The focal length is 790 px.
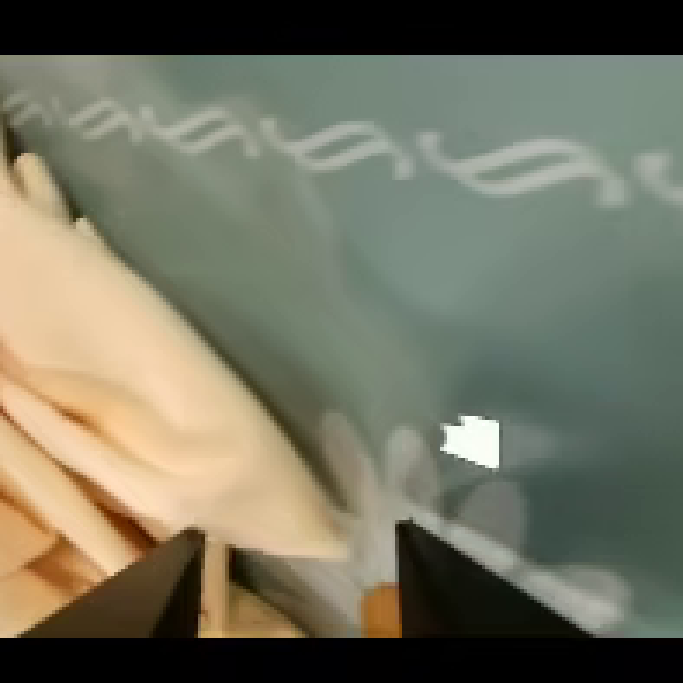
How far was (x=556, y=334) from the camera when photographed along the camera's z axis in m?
0.136

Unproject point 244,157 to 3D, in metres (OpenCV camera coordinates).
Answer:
(-0.020, -0.038, 0.166)

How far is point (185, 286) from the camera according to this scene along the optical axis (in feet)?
0.654

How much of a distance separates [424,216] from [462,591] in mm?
71

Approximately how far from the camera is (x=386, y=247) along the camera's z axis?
151 mm

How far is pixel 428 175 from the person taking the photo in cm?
13.9

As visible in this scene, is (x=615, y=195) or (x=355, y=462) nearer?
(x=615, y=195)

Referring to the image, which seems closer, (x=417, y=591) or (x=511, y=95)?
(x=511, y=95)

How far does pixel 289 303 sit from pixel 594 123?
3.09 inches

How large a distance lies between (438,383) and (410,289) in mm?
20

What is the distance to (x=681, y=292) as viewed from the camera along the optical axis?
0.392 ft

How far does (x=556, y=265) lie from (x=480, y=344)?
0.023 m

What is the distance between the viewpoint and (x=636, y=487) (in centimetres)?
13.8

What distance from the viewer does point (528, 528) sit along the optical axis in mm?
157

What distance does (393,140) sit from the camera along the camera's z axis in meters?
0.141

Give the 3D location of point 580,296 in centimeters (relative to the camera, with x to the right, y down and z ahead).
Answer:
(3.8, -0.7, 13.0)

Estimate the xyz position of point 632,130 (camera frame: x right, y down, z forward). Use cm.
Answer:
(4.0, -2.9, 11.5)

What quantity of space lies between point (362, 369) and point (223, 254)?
0.043 metres

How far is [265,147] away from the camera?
0.161 meters
